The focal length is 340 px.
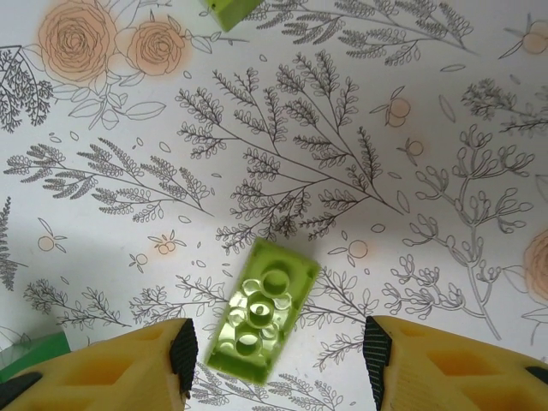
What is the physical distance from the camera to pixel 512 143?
0.154 meters

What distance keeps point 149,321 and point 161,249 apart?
1.51 inches

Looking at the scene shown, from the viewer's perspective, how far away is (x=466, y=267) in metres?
0.159

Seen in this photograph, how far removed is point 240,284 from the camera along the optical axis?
0.491 ft

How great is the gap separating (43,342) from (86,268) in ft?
0.139

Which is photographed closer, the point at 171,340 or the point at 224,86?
the point at 171,340

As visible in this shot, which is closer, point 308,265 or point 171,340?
point 171,340

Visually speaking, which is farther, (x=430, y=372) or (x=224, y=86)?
(x=224, y=86)

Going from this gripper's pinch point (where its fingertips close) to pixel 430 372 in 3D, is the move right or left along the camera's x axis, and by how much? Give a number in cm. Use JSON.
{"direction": "right", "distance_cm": 2.7}

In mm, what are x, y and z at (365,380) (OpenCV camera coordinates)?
(44, 88, 166)

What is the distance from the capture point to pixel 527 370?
0.201 ft

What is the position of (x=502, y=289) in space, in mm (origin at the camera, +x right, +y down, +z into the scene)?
(108, 41, 158)

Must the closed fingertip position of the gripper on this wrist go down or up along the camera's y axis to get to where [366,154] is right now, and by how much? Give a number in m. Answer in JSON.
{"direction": "up", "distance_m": 0.060}

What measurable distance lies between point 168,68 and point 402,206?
132mm

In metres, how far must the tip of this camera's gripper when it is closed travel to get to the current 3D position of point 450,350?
0.043

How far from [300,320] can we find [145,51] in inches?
6.02

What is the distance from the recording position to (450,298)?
0.160 meters

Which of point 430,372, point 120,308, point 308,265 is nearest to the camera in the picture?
point 430,372

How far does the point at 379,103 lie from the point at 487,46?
0.055 meters

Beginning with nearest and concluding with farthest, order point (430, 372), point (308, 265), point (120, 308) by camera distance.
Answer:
point (430, 372)
point (308, 265)
point (120, 308)

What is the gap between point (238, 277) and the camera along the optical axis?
167 mm

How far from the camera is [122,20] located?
0.163m

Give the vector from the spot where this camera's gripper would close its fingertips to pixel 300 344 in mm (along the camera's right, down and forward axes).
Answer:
(11, 34, 74)

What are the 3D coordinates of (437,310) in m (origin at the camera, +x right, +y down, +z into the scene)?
(0.078, 0.051, 0.161)

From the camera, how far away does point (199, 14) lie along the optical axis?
160 millimetres

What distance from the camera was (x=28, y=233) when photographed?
0.568ft

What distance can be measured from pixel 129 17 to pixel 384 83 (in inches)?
5.04
